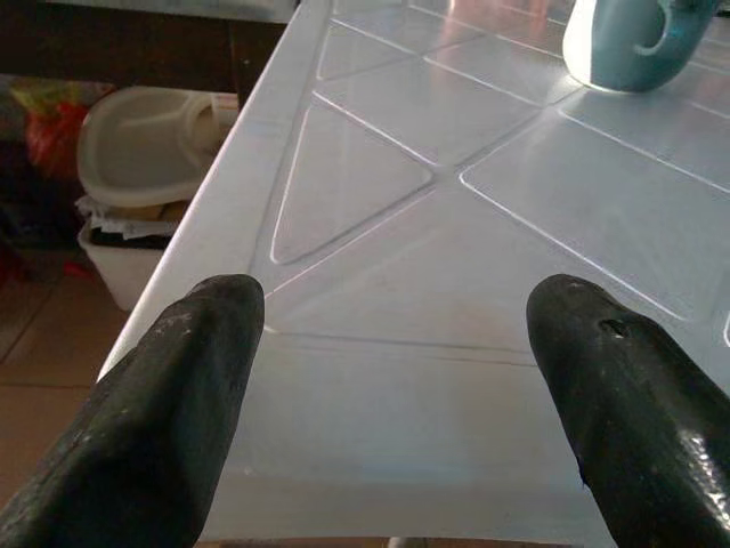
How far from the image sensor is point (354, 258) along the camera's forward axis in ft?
0.476

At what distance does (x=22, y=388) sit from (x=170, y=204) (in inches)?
17.25

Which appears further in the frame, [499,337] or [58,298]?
[58,298]

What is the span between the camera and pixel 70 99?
0.981 m

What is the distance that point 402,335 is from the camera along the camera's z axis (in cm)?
12.3

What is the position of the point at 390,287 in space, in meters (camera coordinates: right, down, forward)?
(0.007, 0.005, 0.136)

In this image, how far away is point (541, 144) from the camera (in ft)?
0.725

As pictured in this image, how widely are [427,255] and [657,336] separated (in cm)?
8.5

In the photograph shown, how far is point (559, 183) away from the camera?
7.62 inches

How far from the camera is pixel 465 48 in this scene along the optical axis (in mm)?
331

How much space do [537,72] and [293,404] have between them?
0.288m

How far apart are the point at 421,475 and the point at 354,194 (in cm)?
10.7

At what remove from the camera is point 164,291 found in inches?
5.03

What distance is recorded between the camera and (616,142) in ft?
0.759

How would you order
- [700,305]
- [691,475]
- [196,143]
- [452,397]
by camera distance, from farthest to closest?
[196,143] > [700,305] > [452,397] > [691,475]

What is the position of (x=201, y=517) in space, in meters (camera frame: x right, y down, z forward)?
(-0.026, 0.038, 0.070)

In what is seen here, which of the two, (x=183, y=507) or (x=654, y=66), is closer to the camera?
(x=183, y=507)

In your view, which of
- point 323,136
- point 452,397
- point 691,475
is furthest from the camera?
point 323,136

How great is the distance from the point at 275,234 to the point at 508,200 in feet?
0.300

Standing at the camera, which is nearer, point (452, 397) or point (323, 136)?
point (452, 397)

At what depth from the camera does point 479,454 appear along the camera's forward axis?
99 mm

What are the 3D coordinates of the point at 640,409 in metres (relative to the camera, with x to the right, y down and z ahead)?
(0.037, 0.019, 0.062)
